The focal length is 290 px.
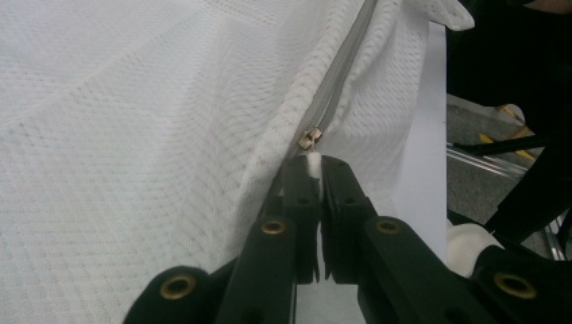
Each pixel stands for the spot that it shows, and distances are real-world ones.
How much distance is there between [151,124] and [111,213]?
0.070 metres

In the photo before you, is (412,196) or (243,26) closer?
(412,196)

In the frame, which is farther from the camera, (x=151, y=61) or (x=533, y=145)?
(x=533, y=145)

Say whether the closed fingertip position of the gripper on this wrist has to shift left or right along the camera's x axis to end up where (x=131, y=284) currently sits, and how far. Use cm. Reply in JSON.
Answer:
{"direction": "left", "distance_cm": 8.6}

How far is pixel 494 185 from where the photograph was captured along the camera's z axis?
1.172 meters

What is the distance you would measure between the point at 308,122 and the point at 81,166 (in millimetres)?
143

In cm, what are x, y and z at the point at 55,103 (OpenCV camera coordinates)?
(-15.9, -4.0, 20.1)

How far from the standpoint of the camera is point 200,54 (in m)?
0.263

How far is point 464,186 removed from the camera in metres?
1.142

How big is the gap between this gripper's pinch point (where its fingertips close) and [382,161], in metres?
0.091

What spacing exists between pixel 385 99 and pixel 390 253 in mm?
144

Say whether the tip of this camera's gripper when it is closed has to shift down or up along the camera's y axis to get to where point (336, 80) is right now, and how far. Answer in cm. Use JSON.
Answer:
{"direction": "up", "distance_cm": 4.8}

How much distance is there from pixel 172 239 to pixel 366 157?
0.399ft

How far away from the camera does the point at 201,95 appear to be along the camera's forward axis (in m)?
0.232

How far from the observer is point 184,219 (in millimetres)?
167

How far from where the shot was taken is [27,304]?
0.132m

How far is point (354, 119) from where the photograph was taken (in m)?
0.167

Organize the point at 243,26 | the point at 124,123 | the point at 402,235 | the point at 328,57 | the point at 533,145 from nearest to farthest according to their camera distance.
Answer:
1. the point at 402,235
2. the point at 328,57
3. the point at 124,123
4. the point at 243,26
5. the point at 533,145

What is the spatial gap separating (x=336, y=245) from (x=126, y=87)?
0.701ft

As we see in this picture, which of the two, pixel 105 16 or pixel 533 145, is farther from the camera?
pixel 533 145

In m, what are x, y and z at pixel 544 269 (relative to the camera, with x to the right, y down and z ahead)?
(0.246, 0.102, 0.275)

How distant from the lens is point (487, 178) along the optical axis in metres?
1.186

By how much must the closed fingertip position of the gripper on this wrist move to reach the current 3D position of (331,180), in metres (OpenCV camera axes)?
(0.004, -0.001, -0.021)

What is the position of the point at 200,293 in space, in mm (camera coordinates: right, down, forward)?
(-16, 25, 56)

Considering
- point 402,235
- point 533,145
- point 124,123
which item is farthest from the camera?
point 533,145

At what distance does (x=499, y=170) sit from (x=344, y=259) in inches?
56.49

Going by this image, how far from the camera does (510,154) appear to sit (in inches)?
50.24
